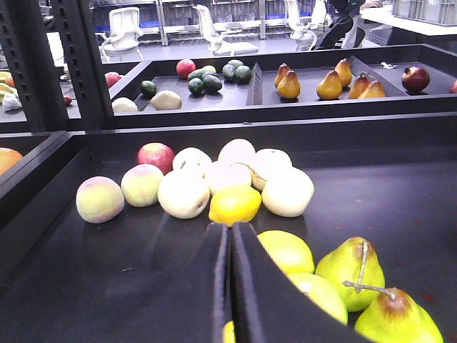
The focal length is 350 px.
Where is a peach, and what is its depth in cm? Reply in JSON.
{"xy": [101, 200], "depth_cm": 58.2}
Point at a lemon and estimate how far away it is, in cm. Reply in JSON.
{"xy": [237, 203], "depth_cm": 54.5}
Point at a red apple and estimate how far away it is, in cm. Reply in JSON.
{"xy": [415, 78], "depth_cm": 108.5}
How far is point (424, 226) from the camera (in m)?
0.54
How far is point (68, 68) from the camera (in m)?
0.78
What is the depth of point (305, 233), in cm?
54.6
